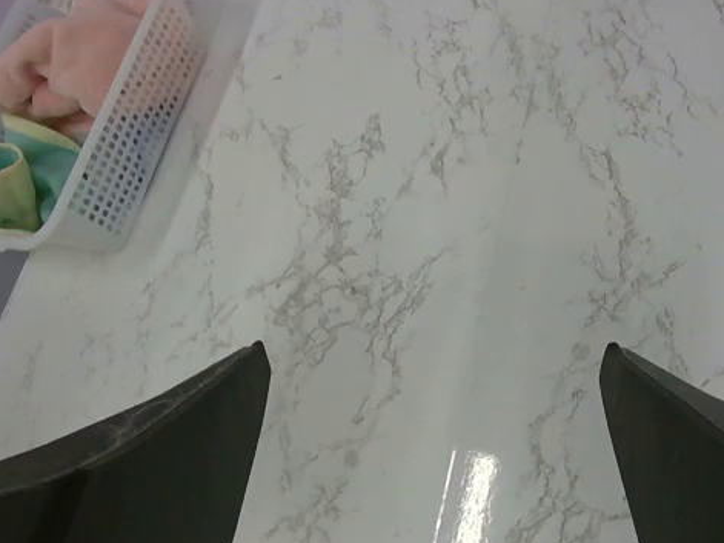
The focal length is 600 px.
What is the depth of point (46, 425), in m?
0.60
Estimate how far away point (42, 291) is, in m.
0.68
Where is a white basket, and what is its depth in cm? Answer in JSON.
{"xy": [97, 205], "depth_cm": 59.7}
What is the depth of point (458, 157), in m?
0.53
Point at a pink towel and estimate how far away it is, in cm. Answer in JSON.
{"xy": [53, 74], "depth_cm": 60.7}
